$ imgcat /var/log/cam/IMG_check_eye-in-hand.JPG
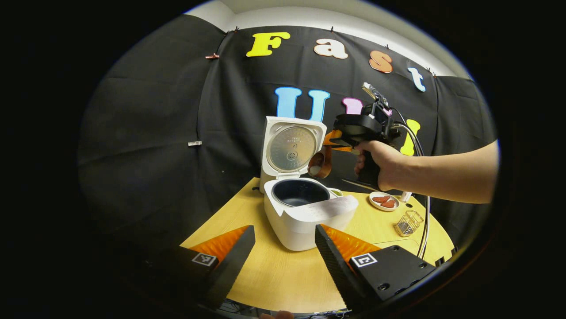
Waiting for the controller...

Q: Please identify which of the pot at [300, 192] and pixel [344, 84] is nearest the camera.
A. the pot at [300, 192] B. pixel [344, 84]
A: A. the pot at [300, 192]
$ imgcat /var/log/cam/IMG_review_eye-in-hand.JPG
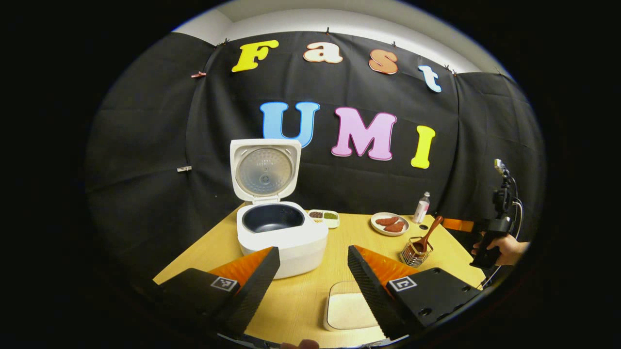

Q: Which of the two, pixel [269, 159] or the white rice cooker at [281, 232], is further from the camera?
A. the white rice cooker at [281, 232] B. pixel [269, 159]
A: B. pixel [269, 159]
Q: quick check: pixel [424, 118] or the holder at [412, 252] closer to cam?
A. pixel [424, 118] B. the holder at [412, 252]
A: B. the holder at [412, 252]
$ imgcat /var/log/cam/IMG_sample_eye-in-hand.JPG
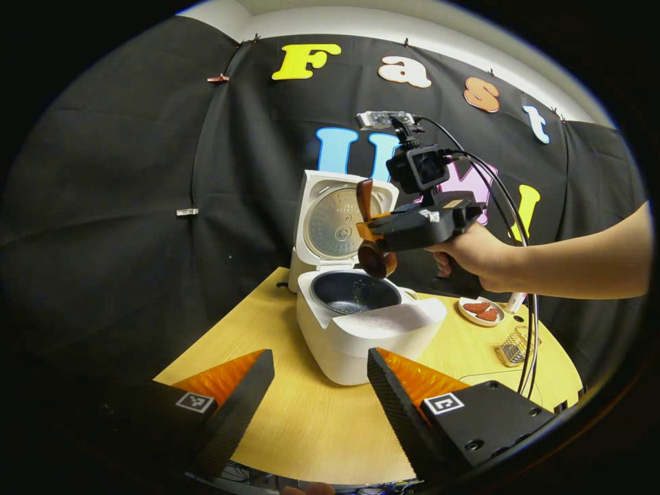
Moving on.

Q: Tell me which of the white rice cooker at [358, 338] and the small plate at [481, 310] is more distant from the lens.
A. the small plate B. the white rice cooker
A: A. the small plate
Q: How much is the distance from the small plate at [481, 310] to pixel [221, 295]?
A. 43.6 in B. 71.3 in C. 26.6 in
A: A. 43.6 in
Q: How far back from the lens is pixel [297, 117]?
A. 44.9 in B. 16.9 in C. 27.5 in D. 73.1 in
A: C. 27.5 in
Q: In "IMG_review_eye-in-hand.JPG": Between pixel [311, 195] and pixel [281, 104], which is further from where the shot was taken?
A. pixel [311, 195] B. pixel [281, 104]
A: A. pixel [311, 195]
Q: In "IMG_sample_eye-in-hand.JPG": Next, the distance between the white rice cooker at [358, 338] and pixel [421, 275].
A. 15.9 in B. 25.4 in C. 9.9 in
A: B. 25.4 in
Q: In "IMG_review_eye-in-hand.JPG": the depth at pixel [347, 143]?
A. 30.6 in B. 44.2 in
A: A. 30.6 in
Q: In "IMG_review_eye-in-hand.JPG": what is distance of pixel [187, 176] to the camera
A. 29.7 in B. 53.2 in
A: A. 29.7 in
